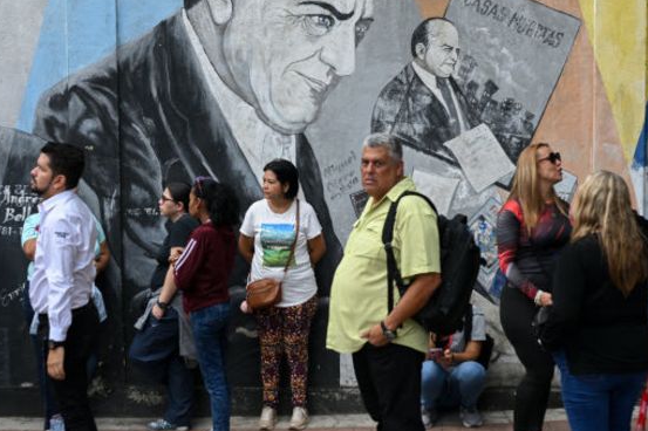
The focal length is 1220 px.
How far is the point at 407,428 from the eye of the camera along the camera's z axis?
619cm

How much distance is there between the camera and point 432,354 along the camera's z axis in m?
8.04

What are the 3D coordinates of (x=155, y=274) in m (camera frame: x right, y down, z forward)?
(-1.22, 0.43, 8.79)

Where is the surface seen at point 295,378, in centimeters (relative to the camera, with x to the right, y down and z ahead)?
(-20, 116, 869)

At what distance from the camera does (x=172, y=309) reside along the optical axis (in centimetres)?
850

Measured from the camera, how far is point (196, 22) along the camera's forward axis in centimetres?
872

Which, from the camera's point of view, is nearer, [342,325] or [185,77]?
[342,325]

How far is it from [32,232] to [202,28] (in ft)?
6.17

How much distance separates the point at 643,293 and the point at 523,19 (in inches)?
134

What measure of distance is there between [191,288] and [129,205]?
131cm

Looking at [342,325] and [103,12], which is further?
[103,12]

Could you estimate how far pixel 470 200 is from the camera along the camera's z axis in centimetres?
883

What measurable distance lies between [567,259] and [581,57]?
340cm

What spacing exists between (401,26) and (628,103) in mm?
1718

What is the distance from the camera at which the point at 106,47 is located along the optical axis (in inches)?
344

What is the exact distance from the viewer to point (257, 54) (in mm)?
8746

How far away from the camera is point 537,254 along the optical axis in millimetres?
7272

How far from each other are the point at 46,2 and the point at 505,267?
12.7 ft

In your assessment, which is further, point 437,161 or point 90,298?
point 437,161

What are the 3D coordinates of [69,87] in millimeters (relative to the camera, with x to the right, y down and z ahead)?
(-1836, -927, 8771)

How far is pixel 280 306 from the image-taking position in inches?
336
